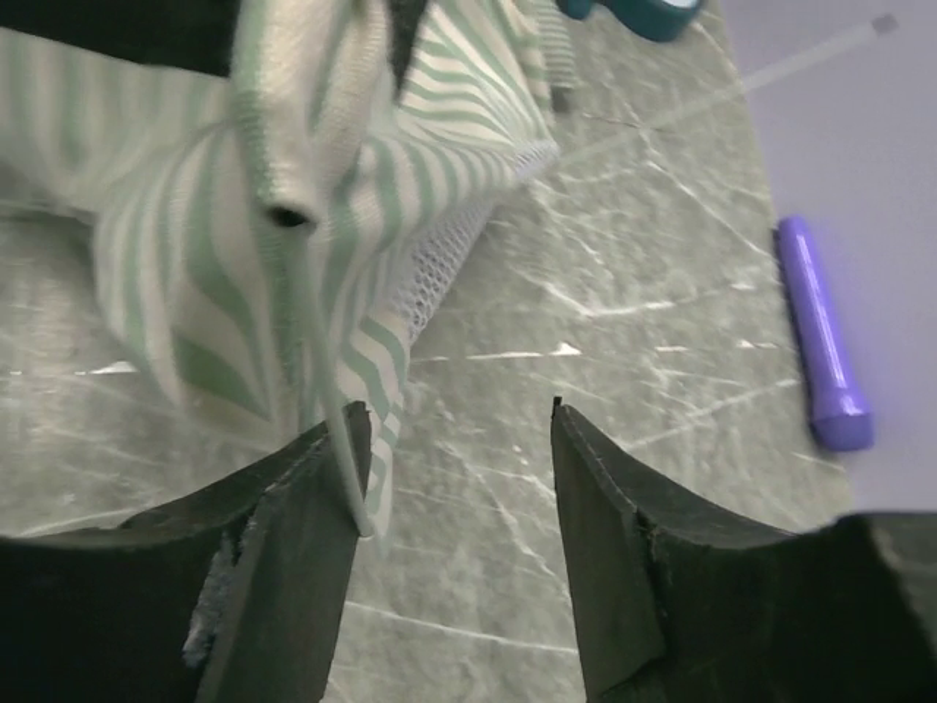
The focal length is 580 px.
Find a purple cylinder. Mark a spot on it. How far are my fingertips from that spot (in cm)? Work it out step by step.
Where the fingertips would meet: at (458, 420), depth ≈ 14.9 cm
Purple cylinder: at (841, 416), depth ≈ 50.8 cm
Forward = object depth − fingertip depth = 50.8 − 14.9 = 35.9 cm
Right of the fingertips ≈ 32.7 cm
Down from the fingertips ≈ 4.2 cm
Total distance = √(forward² + right² + down²) = √(35.9² + 32.7² + 4.2²) = 48.7 cm
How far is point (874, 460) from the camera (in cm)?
52.6
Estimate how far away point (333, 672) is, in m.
0.33
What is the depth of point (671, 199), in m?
0.55
